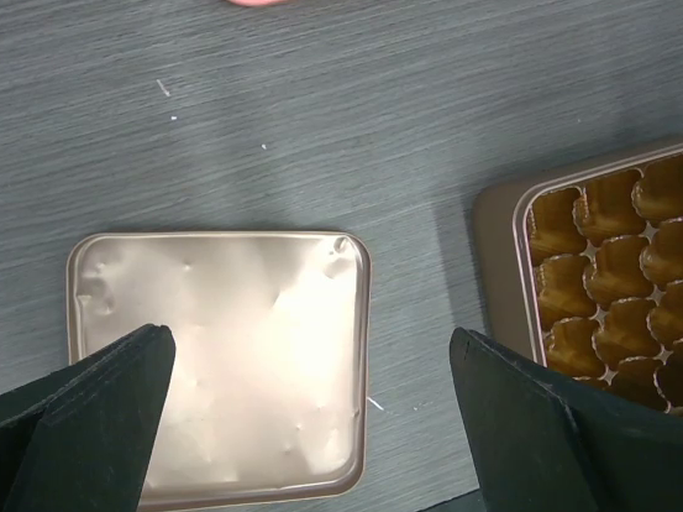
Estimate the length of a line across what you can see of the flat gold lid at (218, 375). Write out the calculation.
Actual size ≈ 18.8 cm
Opposite edges: (218, 231), (218, 505)
Size in the image = 505 - 231 = 274 px
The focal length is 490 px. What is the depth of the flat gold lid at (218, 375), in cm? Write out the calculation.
Distance = focal length × actual size / size in the image = 490 × 18.8 / 274 = 33.6 cm
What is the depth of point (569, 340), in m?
0.336
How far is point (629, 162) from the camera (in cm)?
29.1
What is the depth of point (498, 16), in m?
0.311
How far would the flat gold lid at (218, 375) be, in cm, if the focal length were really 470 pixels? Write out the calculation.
Distance = focal length × actual size / size in the image = 470 × 18.8 / 274 = 32.2 cm
